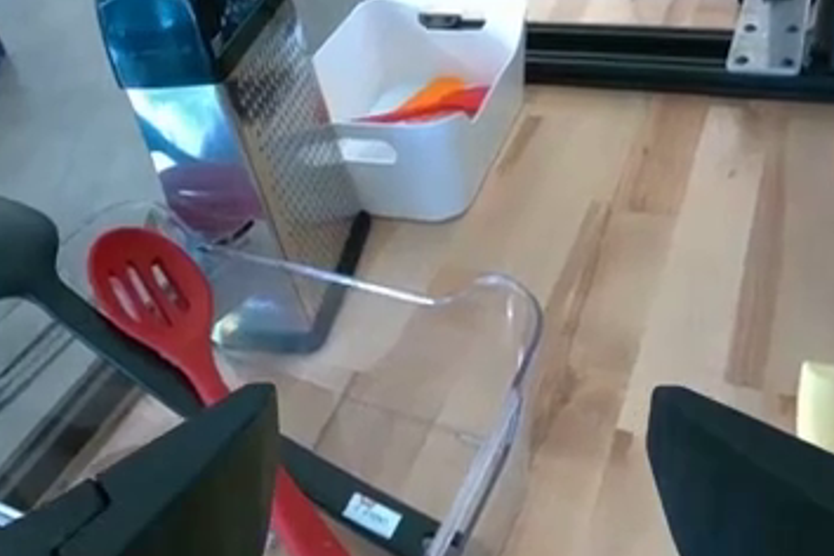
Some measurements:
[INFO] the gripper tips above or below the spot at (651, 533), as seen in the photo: above
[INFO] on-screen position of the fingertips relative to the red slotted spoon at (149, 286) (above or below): below
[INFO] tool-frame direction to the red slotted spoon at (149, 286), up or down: down
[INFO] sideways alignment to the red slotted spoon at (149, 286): 14 cm to the left
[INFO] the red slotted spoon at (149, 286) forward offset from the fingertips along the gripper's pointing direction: 27 cm
